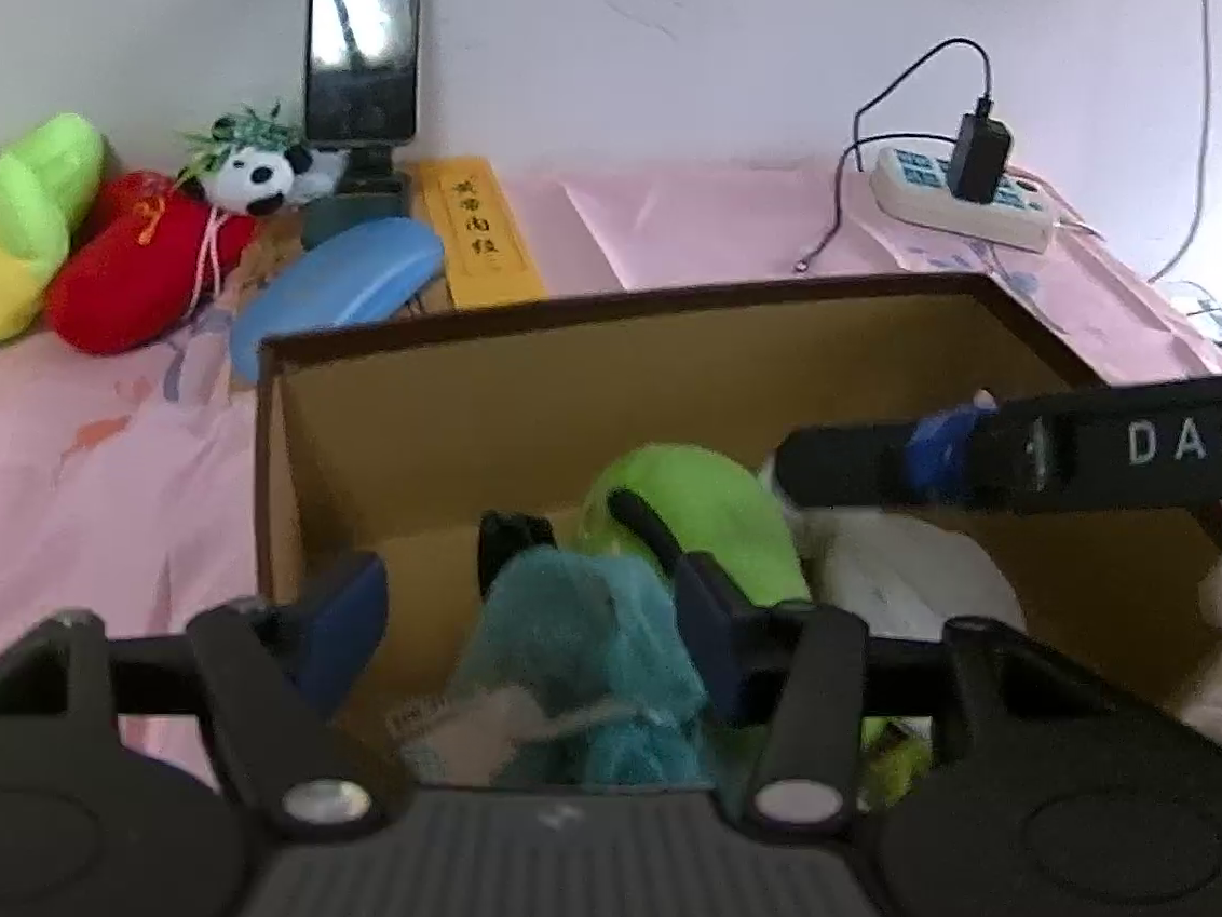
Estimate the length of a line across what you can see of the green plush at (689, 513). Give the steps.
Actual span: about 7.3 cm
Opposite edges: (592, 483), (796, 546)
Apparent span = sqrt((796 - 592)^2 + (546 - 483)^2) = 214 px
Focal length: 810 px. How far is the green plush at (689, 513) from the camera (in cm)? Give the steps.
Distance from the camera = focal length * actual span / apparent span = 810 * 7.3 / 214 = 27.6 cm
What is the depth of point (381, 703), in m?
0.264
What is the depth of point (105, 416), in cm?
36.6
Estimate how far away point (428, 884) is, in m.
0.050
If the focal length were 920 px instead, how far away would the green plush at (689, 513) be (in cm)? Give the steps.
Distance from the camera = focal length * actual span / apparent span = 920 * 7.3 / 214 = 31.4 cm
